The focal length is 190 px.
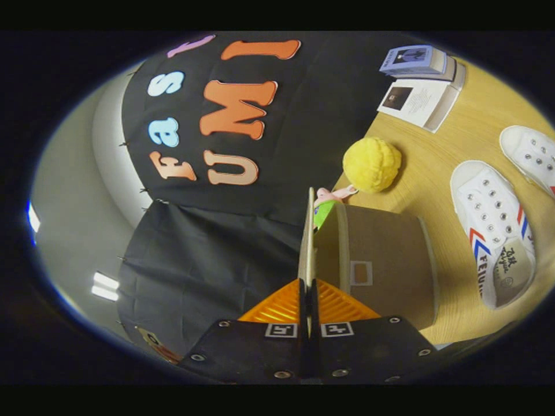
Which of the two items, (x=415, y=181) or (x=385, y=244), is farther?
(x=415, y=181)

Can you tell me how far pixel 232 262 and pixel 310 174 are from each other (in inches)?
28.43

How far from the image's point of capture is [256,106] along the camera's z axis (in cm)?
66.0

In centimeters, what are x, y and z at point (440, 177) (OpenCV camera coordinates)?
(26.7, -6.3, 22.4)

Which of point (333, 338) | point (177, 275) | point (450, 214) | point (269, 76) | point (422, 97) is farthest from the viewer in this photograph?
point (177, 275)

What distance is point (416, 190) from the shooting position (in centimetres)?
28.6

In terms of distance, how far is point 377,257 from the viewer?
0.674ft

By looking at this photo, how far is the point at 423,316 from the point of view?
0.15 metres

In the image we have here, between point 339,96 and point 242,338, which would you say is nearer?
point 242,338

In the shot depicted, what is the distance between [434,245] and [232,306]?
3.217ft

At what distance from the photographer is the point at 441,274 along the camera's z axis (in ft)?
0.58

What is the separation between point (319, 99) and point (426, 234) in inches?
25.95

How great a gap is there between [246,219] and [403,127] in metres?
1.11

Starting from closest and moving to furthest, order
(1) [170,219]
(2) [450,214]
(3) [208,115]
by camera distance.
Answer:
(2) [450,214], (3) [208,115], (1) [170,219]

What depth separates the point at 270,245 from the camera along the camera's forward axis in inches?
49.24

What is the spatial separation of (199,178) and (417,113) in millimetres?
1050

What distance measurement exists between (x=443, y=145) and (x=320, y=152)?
0.62m

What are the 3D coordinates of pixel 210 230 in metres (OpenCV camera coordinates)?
(-0.437, 0.162, 1.159)

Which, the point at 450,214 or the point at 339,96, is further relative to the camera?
the point at 339,96

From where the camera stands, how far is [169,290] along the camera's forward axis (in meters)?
0.82

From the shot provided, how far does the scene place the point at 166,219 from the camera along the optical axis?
3.632 feet

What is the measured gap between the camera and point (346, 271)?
19.2cm

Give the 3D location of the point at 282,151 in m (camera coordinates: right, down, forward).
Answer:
(0.016, -0.299, 0.843)
